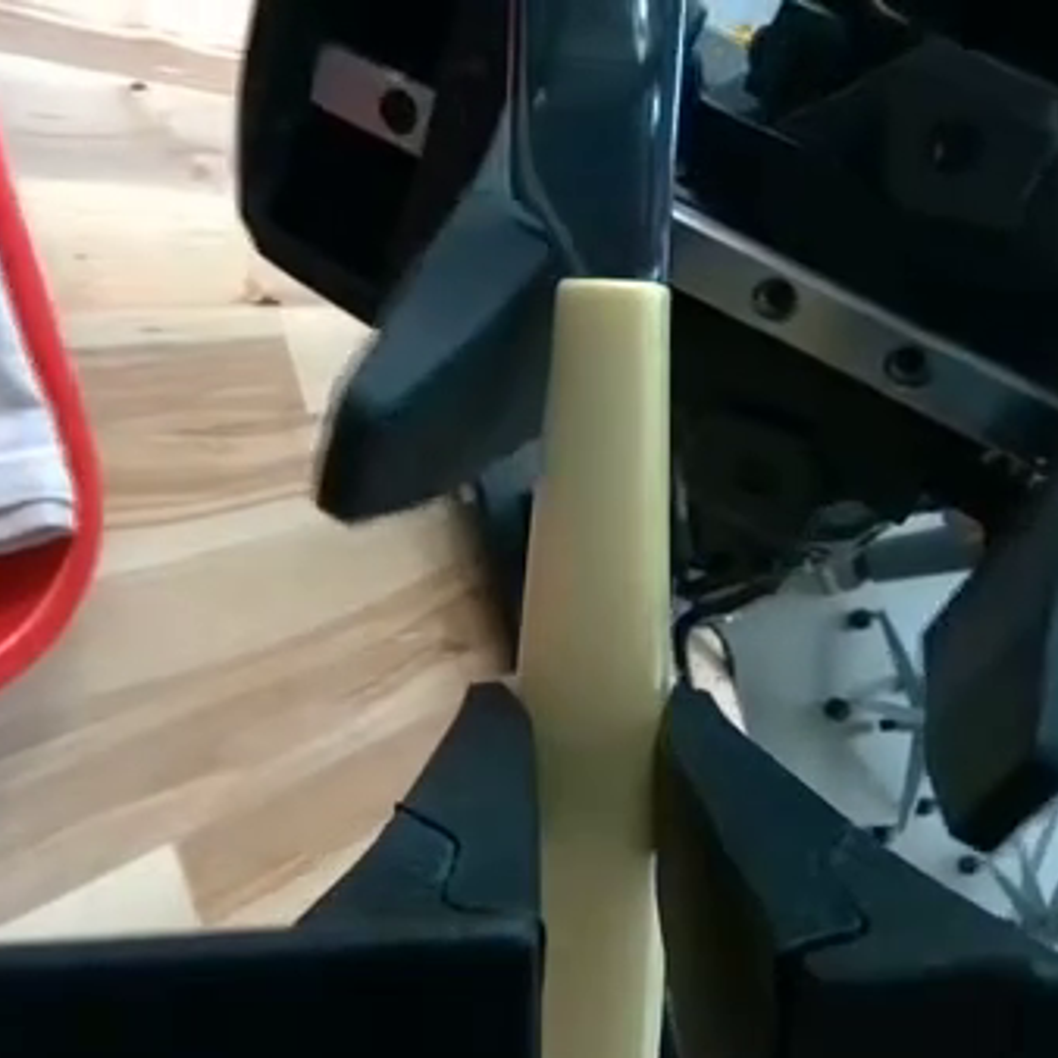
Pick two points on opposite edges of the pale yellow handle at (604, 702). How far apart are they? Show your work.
True span ≈ 1.3 cm
Endpoints: (527, 702), (662, 702)
Span in the image = 662 − 527 = 135 px
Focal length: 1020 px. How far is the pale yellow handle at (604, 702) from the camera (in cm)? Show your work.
Depth = focal length × true span ÷ span in the image = 1020 × 1.3 ÷ 135 = 9.8 cm
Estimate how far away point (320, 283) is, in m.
0.160
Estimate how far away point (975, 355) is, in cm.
13.5
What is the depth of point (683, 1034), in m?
0.090
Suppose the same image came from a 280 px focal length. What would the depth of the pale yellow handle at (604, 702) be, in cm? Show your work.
Depth = focal length × true span ÷ span in the image = 280 × 1.3 ÷ 135 = 2.7 cm
